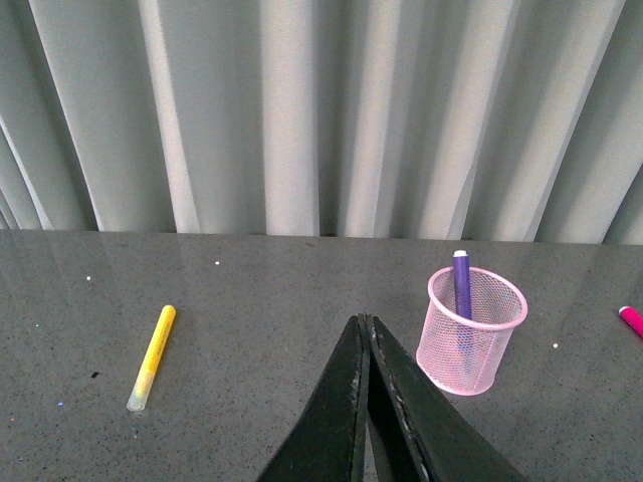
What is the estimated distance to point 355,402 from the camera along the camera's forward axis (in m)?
0.068

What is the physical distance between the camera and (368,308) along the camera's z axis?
50.2 centimetres

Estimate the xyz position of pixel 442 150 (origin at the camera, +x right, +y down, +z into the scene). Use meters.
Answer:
(0.179, -0.143, 0.591)

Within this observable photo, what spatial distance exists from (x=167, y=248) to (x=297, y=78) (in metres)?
0.314

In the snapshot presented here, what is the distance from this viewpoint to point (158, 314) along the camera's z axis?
47.8 cm

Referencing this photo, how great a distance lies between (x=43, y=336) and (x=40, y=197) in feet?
0.877

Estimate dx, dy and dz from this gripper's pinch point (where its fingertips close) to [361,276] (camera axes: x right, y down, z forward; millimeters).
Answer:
(47, 20, 463)

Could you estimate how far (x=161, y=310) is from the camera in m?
0.484

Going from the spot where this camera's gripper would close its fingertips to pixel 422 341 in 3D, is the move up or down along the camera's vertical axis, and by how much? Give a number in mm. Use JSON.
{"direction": "down", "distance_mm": 76}

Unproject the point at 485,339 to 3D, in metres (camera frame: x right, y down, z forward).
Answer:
(0.144, 0.081, 0.350)

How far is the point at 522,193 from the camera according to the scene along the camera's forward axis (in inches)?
24.66

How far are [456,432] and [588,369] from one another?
1.535 feet

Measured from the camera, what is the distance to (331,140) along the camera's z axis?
0.608m

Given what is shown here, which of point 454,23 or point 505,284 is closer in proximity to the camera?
point 505,284

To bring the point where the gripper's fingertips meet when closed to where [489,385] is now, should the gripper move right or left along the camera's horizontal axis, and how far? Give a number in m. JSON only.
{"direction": "right", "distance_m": 0.160}

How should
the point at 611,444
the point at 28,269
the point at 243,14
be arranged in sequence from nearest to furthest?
the point at 611,444, the point at 243,14, the point at 28,269

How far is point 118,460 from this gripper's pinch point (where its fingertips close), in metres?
0.319

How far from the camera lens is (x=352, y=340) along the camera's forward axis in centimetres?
8.5

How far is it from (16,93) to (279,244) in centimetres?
40.9

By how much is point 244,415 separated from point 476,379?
22.1 cm

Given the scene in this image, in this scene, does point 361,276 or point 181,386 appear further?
point 361,276

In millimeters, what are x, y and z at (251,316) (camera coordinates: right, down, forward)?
(-84, 83, 480)

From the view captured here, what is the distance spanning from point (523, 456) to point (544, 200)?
42.5cm

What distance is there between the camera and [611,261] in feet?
2.062

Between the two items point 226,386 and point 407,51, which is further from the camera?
point 407,51

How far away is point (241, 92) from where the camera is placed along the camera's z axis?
0.564 meters

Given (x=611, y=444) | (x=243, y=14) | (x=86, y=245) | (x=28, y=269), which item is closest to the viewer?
(x=611, y=444)
